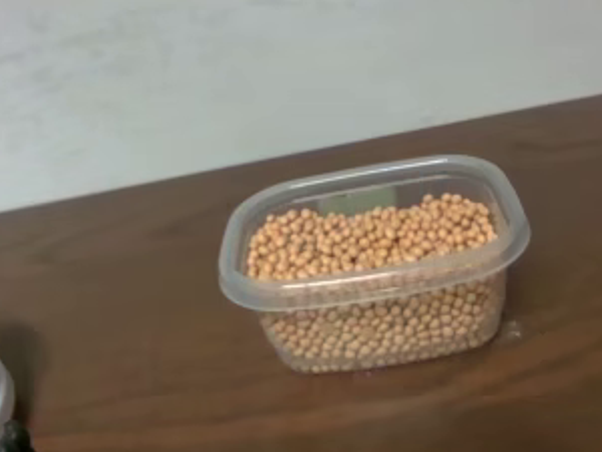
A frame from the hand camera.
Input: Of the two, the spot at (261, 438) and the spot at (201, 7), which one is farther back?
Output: The spot at (201, 7)
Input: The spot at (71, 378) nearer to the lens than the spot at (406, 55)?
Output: Yes
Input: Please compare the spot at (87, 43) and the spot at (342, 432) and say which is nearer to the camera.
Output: The spot at (342, 432)
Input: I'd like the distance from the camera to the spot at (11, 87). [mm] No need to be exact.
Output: 592 millimeters
